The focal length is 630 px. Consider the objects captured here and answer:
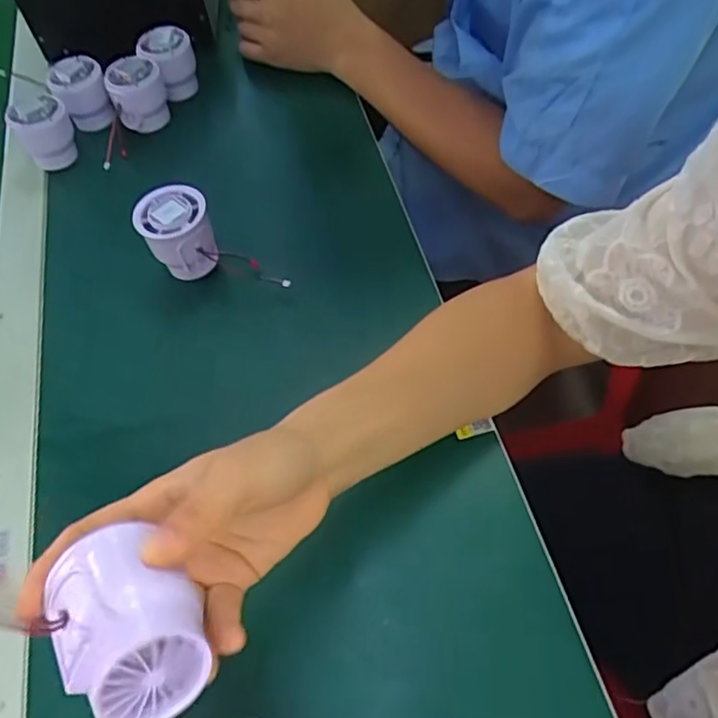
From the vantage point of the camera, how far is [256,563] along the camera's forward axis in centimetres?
29.3

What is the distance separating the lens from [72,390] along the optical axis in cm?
45.5

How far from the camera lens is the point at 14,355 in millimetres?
464

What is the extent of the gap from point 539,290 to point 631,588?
27.6cm

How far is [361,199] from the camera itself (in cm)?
62.2

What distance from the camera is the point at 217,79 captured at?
0.64 m

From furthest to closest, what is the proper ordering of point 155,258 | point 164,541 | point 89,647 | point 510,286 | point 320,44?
point 320,44 → point 155,258 → point 510,286 → point 164,541 → point 89,647

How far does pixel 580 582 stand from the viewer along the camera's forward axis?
0.52 m

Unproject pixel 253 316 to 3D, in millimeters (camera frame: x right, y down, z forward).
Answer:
(-86, -35, 509)

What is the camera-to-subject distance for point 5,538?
38.9 cm

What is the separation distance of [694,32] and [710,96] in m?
0.13

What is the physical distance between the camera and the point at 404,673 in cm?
33.3

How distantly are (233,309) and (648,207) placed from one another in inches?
12.18

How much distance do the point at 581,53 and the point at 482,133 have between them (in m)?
0.15

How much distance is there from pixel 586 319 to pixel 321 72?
39.9 centimetres

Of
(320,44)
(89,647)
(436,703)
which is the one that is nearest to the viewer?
(89,647)

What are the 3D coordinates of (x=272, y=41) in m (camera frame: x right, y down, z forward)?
(-0.083, -0.304, 0.599)

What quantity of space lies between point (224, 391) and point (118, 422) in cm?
8.5

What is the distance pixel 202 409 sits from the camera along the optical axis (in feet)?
1.63

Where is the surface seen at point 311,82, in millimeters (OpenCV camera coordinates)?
(-46, -269, 609)

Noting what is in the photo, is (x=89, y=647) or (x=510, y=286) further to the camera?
(x=510, y=286)

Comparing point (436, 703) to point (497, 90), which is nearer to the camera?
point (436, 703)

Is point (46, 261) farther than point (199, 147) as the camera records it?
No
